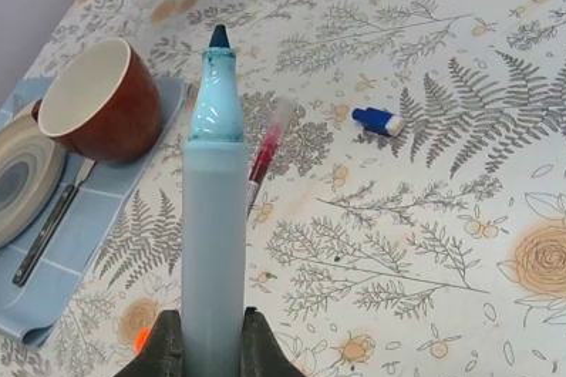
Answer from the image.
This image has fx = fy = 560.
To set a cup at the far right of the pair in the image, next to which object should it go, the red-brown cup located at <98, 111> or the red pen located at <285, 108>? the red pen
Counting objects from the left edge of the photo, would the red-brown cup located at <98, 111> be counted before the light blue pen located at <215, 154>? yes
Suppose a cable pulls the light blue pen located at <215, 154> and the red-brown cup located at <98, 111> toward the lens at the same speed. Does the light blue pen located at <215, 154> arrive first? yes
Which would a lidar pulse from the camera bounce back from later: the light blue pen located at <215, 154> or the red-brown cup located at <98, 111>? the red-brown cup
